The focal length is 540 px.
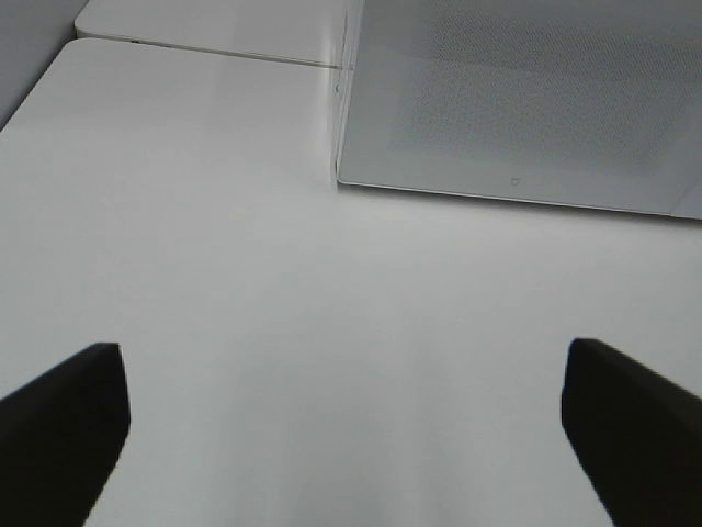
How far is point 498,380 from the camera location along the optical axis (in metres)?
0.403

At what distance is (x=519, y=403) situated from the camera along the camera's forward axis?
1.288ft

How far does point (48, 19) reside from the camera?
61.2 centimetres

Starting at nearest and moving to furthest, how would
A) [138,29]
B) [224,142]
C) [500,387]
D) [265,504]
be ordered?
[265,504] → [500,387] → [224,142] → [138,29]

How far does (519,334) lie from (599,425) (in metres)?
0.341

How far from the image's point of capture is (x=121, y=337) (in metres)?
0.393

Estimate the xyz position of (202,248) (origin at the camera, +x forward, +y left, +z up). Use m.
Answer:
(0.458, 0.124, -0.008)

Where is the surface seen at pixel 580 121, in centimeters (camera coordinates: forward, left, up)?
(45.6, -19.4, 9.9)

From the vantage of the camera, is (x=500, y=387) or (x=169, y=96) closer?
(x=500, y=387)

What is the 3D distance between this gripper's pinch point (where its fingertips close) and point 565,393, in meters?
0.049

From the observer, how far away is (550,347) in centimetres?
43.0

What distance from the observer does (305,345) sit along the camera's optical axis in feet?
1.332

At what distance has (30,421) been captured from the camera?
0.086 m

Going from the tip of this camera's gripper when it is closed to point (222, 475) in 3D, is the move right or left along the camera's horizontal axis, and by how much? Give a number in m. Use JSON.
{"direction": "left", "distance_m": 0.078}

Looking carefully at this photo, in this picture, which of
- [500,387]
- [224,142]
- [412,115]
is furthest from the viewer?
[224,142]

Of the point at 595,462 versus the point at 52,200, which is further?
the point at 52,200

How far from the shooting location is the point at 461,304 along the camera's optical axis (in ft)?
1.470

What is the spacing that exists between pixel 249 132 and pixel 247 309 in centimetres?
22.8

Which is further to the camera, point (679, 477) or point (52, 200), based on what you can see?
point (52, 200)

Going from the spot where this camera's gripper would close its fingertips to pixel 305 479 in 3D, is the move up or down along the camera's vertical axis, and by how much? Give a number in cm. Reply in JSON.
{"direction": "down", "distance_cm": 11.8}

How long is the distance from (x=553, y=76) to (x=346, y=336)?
0.848ft

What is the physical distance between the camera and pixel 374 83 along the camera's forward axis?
0.427 meters

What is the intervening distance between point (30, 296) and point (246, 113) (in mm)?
289

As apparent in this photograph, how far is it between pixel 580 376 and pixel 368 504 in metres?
0.260

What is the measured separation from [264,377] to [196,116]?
319 millimetres

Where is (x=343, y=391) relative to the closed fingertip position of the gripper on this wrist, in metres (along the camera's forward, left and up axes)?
(0.263, 0.003, -0.076)

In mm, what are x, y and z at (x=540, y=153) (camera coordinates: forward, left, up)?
(481, -169, 76)
